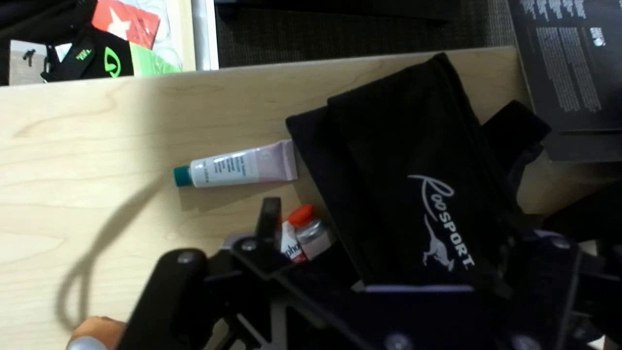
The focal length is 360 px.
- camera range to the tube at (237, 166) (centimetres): 20.3
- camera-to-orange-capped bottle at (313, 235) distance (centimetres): 20.3
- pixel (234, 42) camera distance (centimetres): 95.5
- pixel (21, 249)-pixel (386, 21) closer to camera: pixel (21, 249)
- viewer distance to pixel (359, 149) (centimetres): 19.3
